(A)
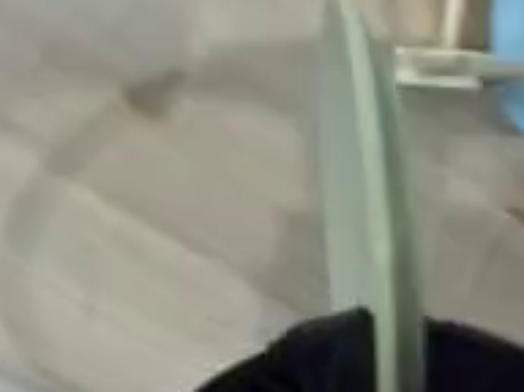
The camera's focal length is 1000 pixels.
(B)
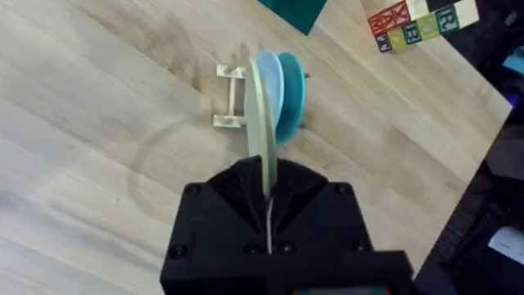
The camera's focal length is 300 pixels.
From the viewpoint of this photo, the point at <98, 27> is 371 mm away.
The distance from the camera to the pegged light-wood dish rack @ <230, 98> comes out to 419 mm.
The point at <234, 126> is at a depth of 415 mm.
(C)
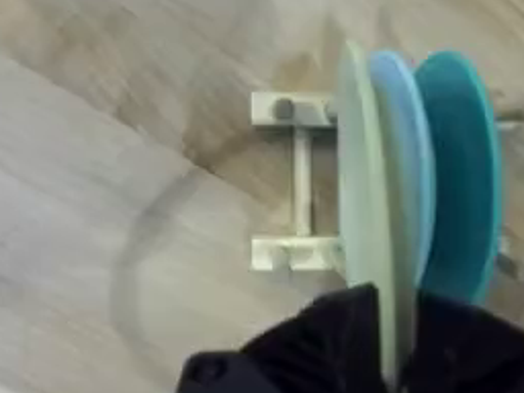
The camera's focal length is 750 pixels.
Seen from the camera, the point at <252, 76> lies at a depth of 363 mm.
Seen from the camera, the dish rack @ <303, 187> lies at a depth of 359 mm.
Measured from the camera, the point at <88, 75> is 363 mm away.
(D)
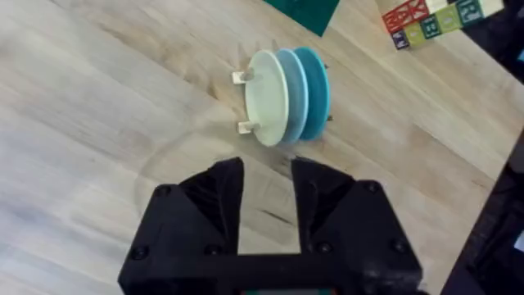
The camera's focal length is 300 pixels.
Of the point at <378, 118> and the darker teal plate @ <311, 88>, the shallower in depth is the darker teal plate @ <311, 88>.
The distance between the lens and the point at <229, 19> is 406 mm.
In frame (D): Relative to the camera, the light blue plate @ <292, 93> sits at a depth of 325 mm.
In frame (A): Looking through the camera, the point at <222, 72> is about 426 mm away.
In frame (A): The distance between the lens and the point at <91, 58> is 420 mm.
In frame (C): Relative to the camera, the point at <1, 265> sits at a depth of 370 mm.
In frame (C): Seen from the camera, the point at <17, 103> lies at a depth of 364 mm.
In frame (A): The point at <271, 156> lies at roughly 433 mm from the camera.
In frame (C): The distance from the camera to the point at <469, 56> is 362 mm.
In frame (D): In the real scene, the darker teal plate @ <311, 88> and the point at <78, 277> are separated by 372 mm, point to point.
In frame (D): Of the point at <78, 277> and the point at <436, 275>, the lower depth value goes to the point at <78, 277>.
